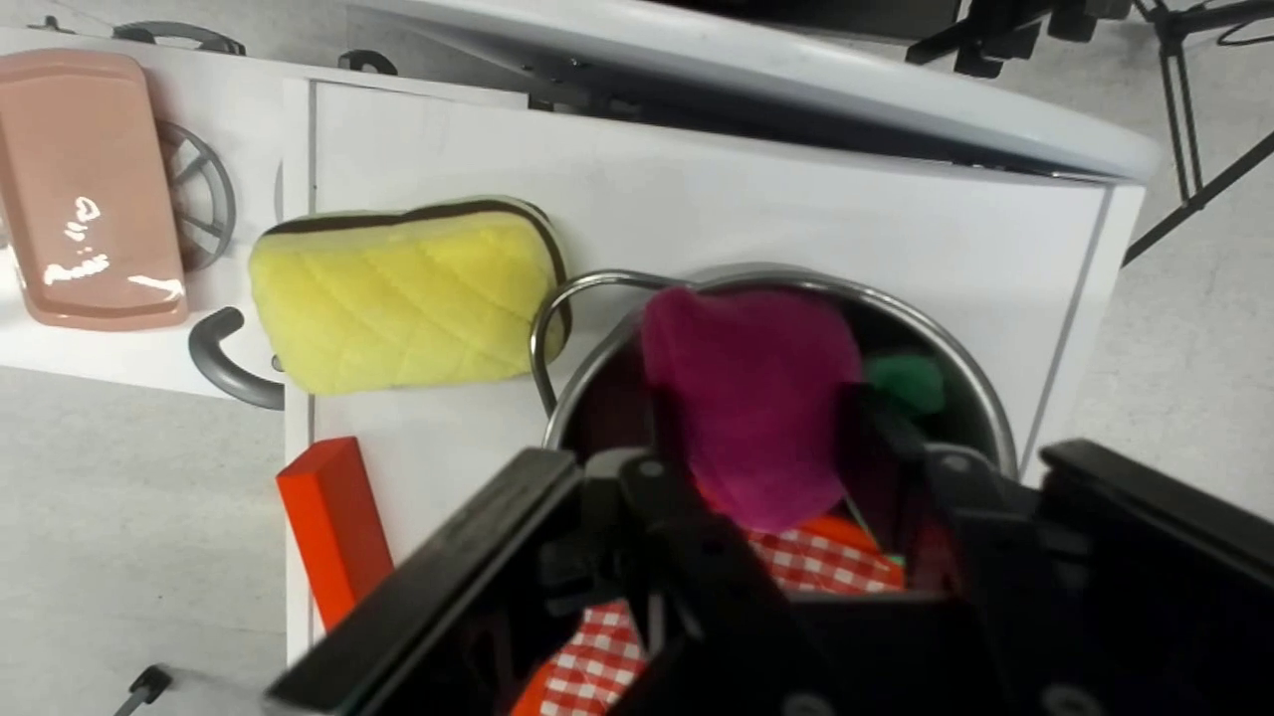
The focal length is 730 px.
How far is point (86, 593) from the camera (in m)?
1.326
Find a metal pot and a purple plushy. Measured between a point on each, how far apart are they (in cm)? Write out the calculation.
Metal pot: at (994, 413), depth ~ 17.4 cm
Purple plushy: at (751, 363), depth ~ 16.1 cm
Gap across the image ~ 6.1 cm
Depth gap = 17.4 - 16.1 = 1.3 cm
Distance = sqrt(gap across the image**2 + depth gap**2) = sqrt(6.1**2 + 1.3**2) = 6.2 cm
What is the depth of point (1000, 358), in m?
0.225
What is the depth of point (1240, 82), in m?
0.917
